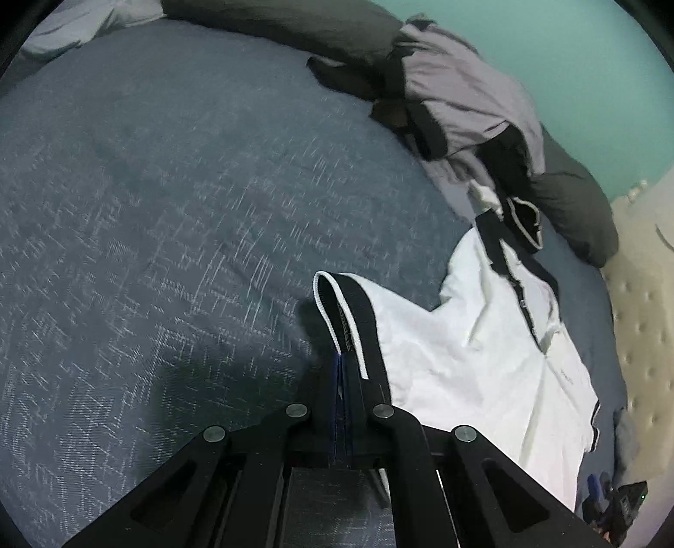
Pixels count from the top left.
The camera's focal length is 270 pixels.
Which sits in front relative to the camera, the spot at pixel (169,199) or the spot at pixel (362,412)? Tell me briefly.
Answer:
Should be the spot at pixel (362,412).
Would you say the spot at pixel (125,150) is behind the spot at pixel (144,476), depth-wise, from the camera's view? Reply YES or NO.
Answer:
YES
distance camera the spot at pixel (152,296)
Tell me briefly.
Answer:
4.9 inches, roughly.
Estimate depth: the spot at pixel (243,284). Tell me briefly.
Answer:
Around 6.1 inches.
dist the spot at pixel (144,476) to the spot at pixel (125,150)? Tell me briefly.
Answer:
Approximately 9.4 inches.
